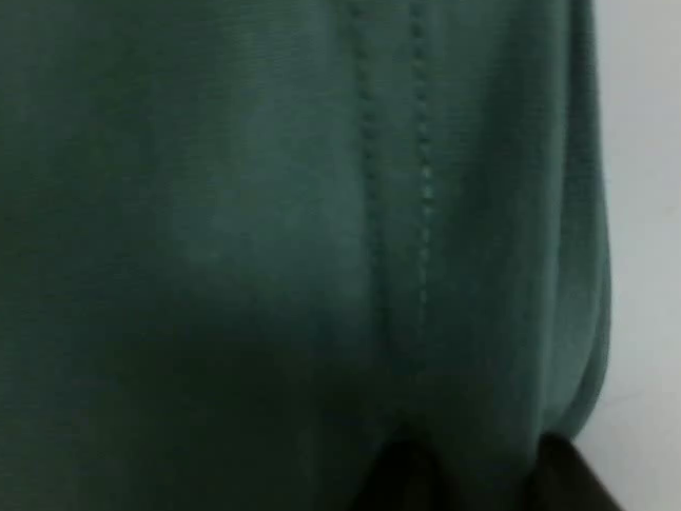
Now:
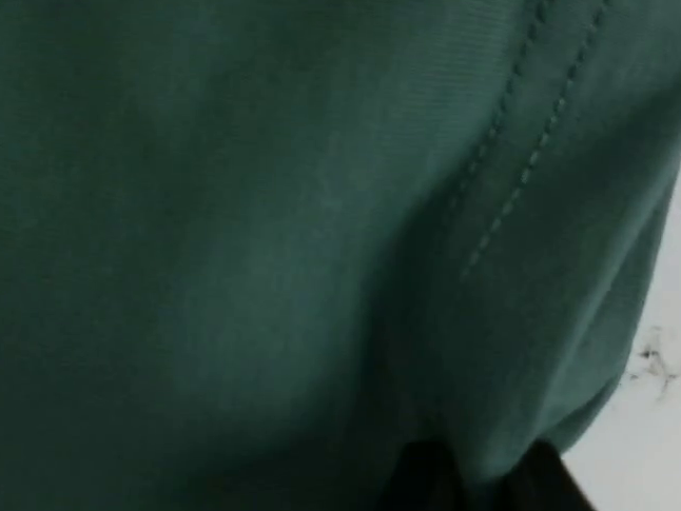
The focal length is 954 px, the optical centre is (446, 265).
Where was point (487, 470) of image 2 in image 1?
on the gripper
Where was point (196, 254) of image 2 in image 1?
out of view
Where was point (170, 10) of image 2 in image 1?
out of view
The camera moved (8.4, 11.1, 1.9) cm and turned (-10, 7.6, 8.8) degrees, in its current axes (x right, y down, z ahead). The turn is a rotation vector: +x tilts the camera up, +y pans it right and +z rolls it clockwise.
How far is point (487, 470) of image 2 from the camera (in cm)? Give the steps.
Same point in image 1: it moves with the camera, so can't triangulate
Depth ≈ 11.1 cm
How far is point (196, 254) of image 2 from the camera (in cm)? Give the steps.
Same point in image 1: out of view, so can't triangulate
Depth ≈ 12.9 cm
